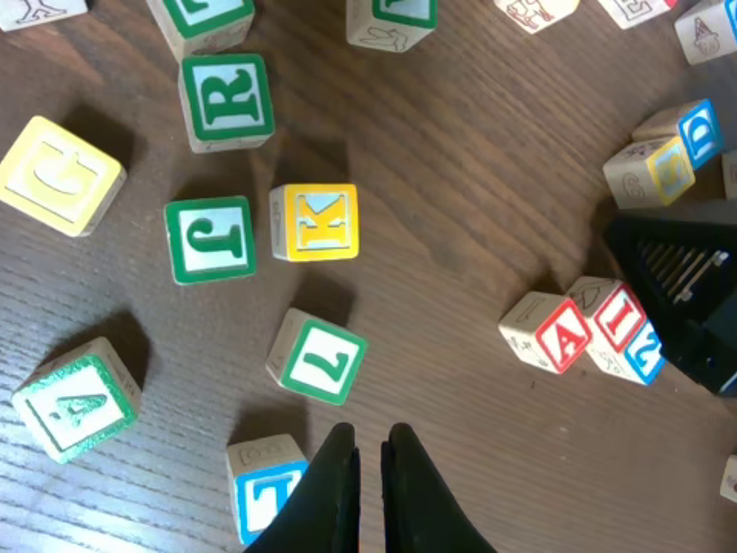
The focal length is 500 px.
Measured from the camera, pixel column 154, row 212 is 8.0 inches away.
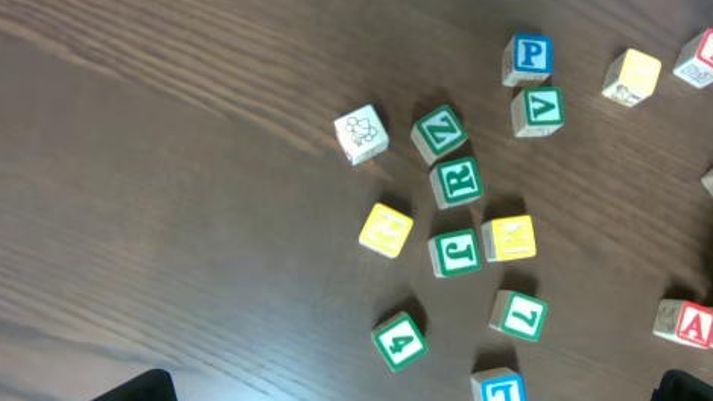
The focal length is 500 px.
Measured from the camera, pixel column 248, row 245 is 14.8 inches away.
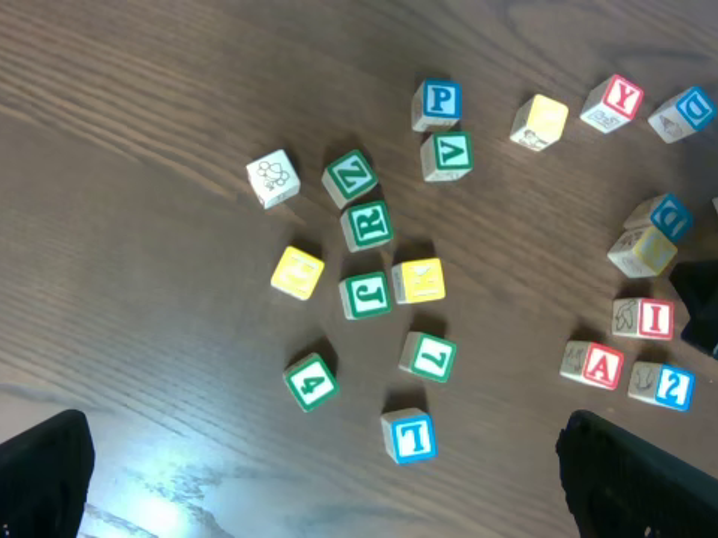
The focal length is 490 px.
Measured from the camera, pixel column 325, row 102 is 15.6 inches away.
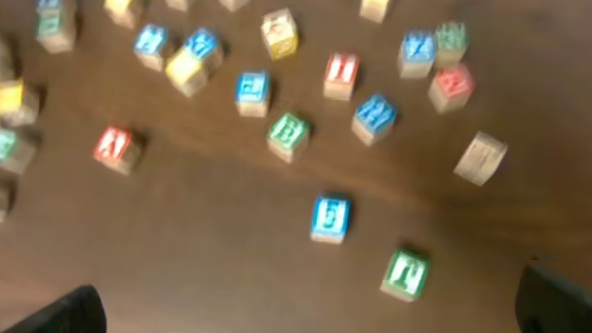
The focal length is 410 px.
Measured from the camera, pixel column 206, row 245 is 15.6 inches away.
